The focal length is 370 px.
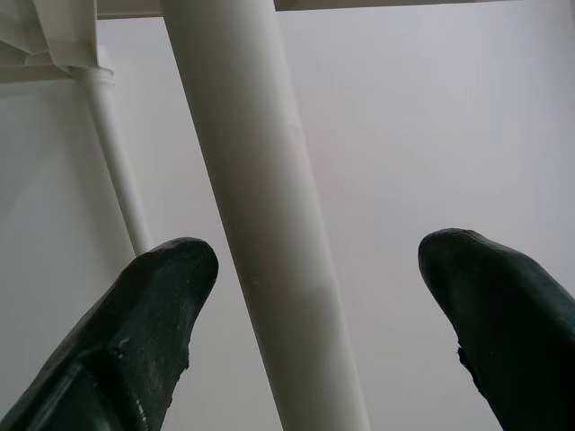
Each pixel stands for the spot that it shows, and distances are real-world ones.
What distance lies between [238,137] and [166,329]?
0.043 meters

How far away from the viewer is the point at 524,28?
82.3 cm

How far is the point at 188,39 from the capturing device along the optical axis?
7.9 cm

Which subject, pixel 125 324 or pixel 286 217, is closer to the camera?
pixel 125 324

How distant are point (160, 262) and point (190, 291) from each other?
12mm

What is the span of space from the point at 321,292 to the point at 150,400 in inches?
1.88

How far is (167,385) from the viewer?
0.070m

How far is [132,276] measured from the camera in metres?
0.072

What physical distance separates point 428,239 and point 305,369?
4.9cm

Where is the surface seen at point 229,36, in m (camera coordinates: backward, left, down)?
(-0.077, 0.013, -0.037)

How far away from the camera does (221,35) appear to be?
7.7 centimetres

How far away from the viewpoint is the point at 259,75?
78 millimetres

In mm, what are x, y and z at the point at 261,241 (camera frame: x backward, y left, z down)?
(-87, 7, 8)

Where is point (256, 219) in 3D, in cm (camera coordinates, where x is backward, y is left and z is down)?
(-8.6, 0.8, 0.2)

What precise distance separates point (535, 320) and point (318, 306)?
4.8 centimetres

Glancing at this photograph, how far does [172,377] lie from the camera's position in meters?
0.073

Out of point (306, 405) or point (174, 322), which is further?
point (306, 405)

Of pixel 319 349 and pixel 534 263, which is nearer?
pixel 534 263

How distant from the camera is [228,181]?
3.53 inches

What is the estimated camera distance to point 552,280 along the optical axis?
2.62 inches
